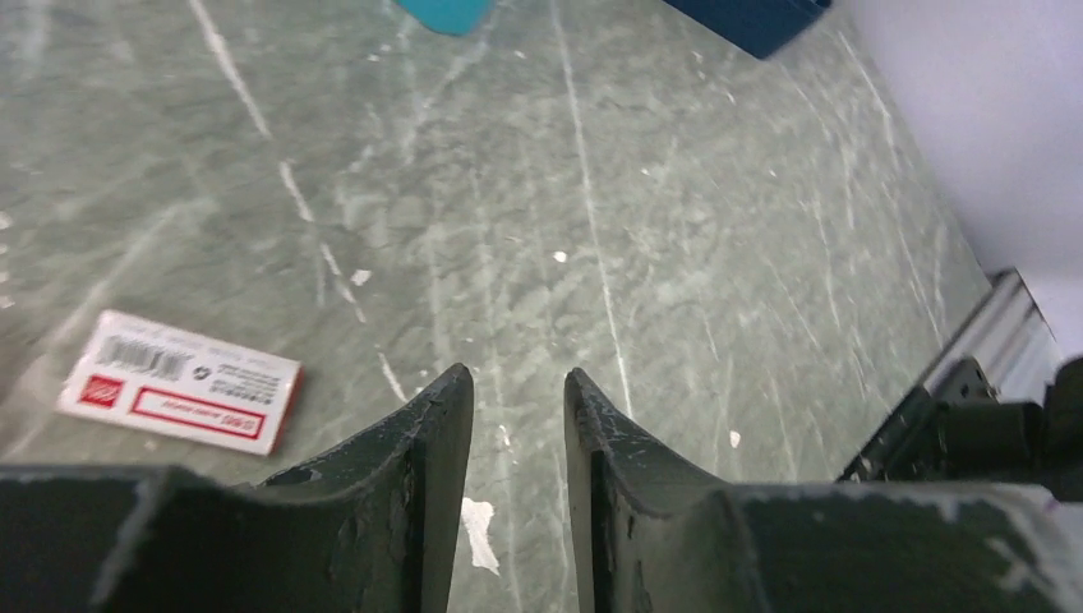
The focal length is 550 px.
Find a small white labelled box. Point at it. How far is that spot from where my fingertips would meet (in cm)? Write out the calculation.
Where the fingertips would meet: at (517, 374), depth ≈ 14.9 cm
Small white labelled box: at (164, 379), depth ≈ 19.8 cm
Forward = object depth - fingertip depth = 19.8 - 14.9 = 4.9 cm
Right of the fingertips ≈ -13.1 cm
Down from the fingertips ≈ 0.8 cm
Straight-line distance = √(forward² + right² + down²) = √(4.9² + (-13.1)² + 0.8²) = 14.0 cm
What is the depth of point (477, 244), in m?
0.292
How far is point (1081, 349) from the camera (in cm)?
59.7
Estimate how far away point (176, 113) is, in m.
0.237
